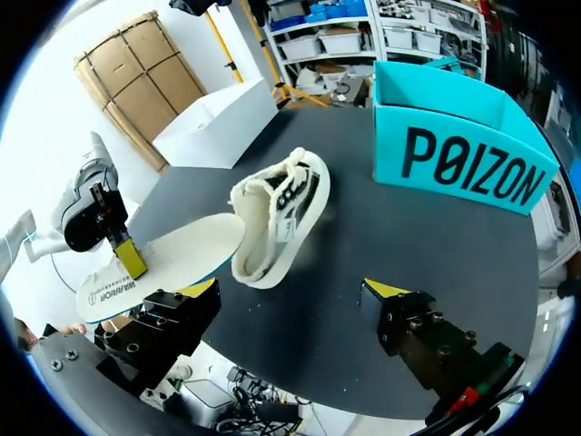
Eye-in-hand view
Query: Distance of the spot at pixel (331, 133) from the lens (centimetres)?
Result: about 44.7 centimetres
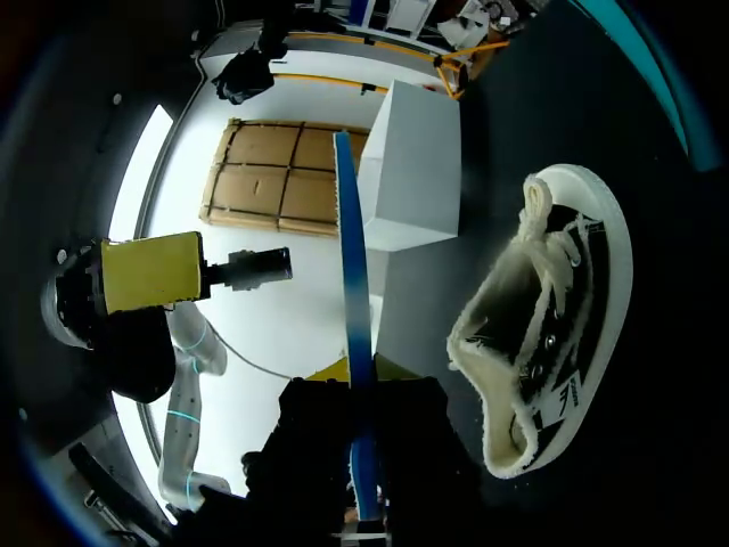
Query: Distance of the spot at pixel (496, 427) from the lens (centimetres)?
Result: about 15.1 centimetres
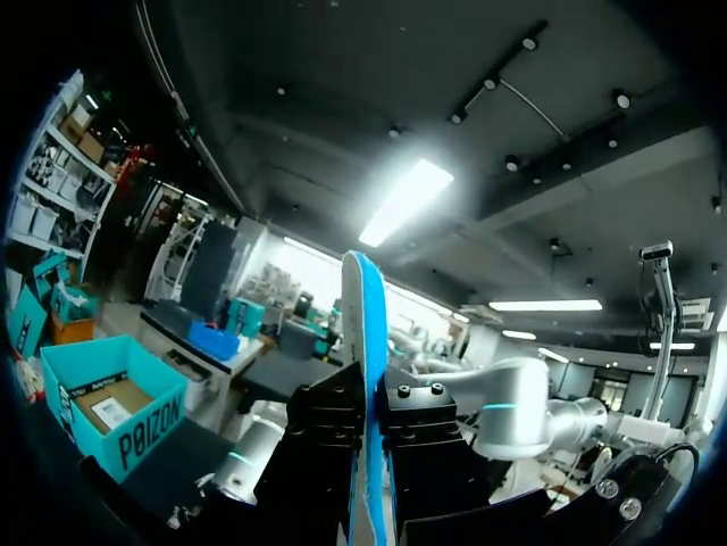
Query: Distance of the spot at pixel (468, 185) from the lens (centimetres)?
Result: about 279.2 centimetres
